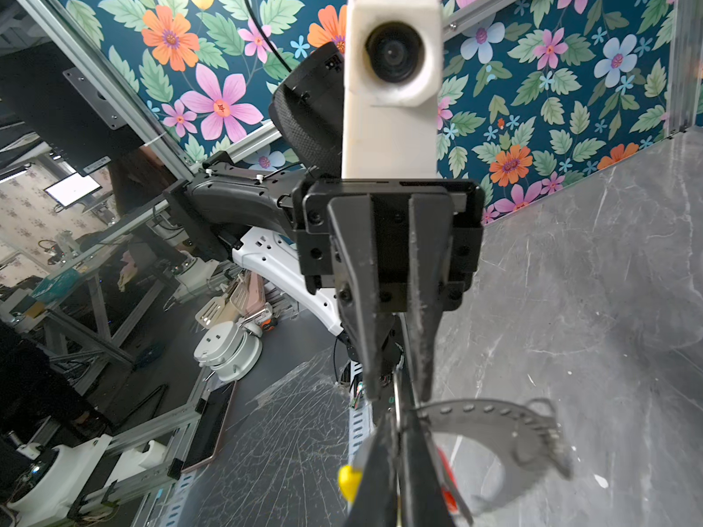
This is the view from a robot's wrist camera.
Q1. Ranking pixel x=349, y=406 and pixel x=426, y=464 by distance from the camera, which comes out farther? Format: JSON
A1. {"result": "pixel x=349, y=406"}

Q2. Checking: how far is pixel x=389, y=472 from my camera right now? Measure in metres. Roughly is fine. Format: JSON
A2. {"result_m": 0.07}

Q3. Roughly how far is pixel x=633, y=106 from pixel x=633, y=493 in the actual scene? Measure in metres. Roughly is fine. Format: JSON
A3. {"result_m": 0.72}

Q4. Find the distance between pixel x=576, y=48 and pixel x=421, y=422. Measure in metres. Roughly is fine. Format: JSON
A4. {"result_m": 0.77}

